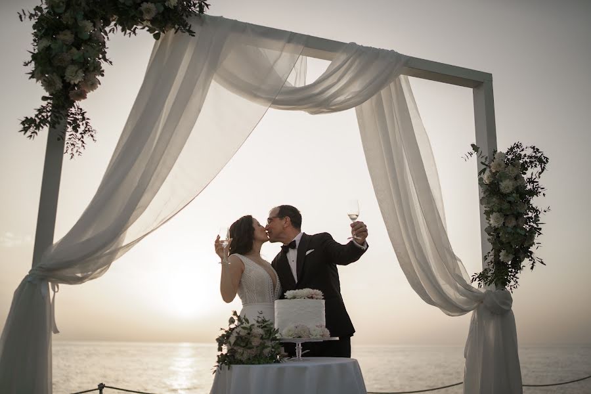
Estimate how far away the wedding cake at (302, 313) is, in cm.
298.8
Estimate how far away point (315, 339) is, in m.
2.943
